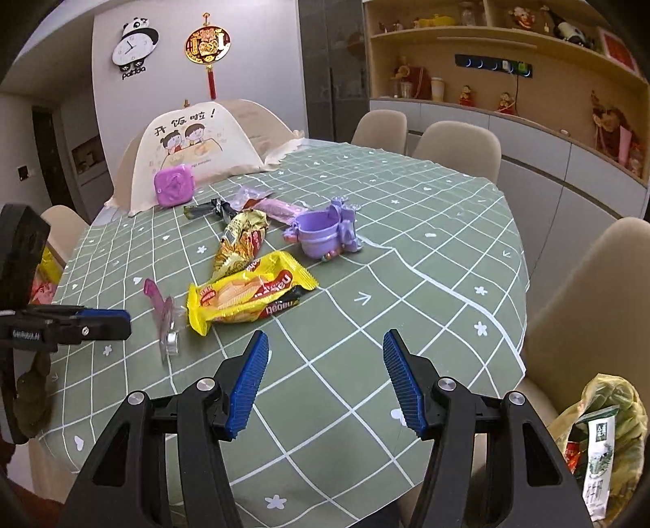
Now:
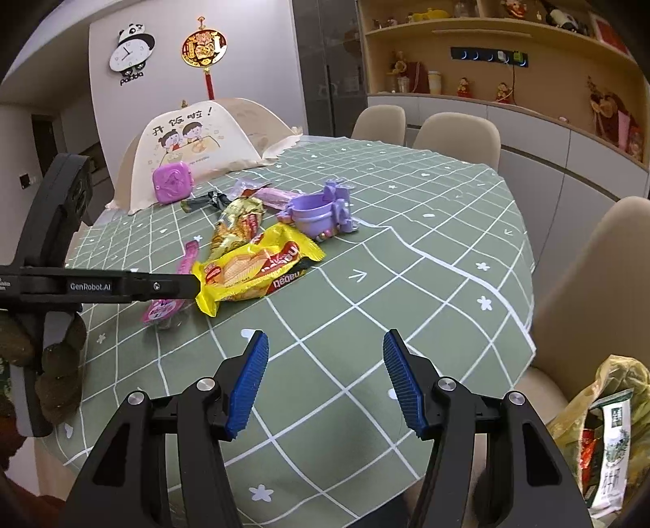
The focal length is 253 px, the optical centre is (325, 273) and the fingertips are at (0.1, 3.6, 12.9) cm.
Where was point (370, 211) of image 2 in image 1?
[373, 229]
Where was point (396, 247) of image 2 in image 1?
[399, 270]
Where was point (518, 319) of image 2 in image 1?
[511, 342]
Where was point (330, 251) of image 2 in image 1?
[335, 272]
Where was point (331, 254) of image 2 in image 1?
[335, 276]
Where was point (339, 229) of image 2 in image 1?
[343, 248]
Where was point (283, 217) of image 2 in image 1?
[289, 236]
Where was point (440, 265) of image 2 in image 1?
[441, 289]
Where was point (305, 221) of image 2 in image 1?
[311, 242]
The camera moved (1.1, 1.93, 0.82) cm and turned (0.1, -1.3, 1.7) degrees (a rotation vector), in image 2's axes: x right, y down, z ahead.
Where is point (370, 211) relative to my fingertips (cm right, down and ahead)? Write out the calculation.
Match in image 1: (373, 229)
Lens distortion: small
Without the rotation = (373, 229) rotated by (-0.1, 1.3, -1.7) degrees = (378, 228)
Shift in y = 228 - 211 = 17 px
Pixels from centre = 228 - 273 = -45 px
Depth = (focal length · move down - pixels from centre · move ahead) / shift = (253 · 1.93 - (-45) · 0.82) / 17 = (488.29 - (-36.9)) / 17 = 525.19 / 17 = 30.9 cm
Right of the camera ≈ 5.6 cm
Down from the camera ≈ -7.8 cm
Offset = (right, down, depth) - fingertips = (5.6, -7.8, 30.9) - (0.1, 3.6, 12.9) = (5.5, -11.4, 18.0) cm
Between the fingers? no
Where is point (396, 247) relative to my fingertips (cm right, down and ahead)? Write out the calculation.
Match in image 1: (399, 270)
Lens distortion: small
Without the rotation = (399, 270) rotated by (-0.1, 1.3, -1.7) degrees = (405, 268)
Shift in y = 268 - 247 = 21 px
Pixels from centre = 268 - 273 = -5 px
Depth = (focal length · move down - pixels from centre · move ahead) / shift = (253 · 1.93 - (-5) · 0.82) / 21 = (488.29 - (-4.1)) / 21 = 492.39 / 21 = 23.4 cm
Right of the camera ≈ 6.8 cm
Down from the camera ≈ -2.5 cm
Offset = (right, down, depth) - fingertips = (6.8, -2.5, 23.4) - (0.1, 3.6, 12.9) = (6.7, -6.1, 10.5) cm
Between the fingers? no
